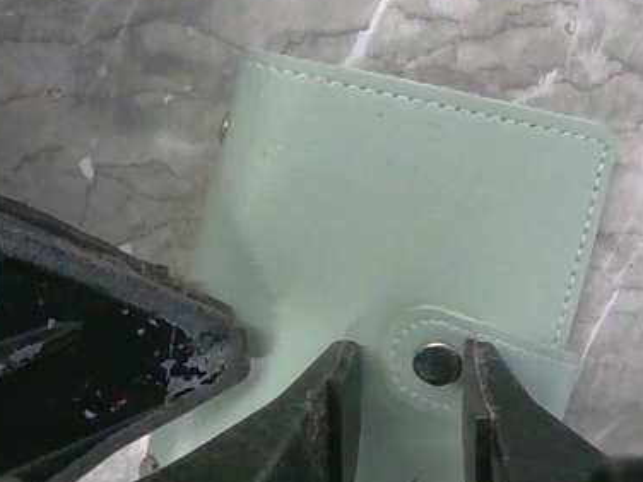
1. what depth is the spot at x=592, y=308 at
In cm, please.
16 cm
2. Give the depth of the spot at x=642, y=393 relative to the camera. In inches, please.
6 in
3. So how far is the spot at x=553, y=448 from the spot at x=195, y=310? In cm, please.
7 cm
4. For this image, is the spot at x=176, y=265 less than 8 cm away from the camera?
No
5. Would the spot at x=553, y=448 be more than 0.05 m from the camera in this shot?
Yes
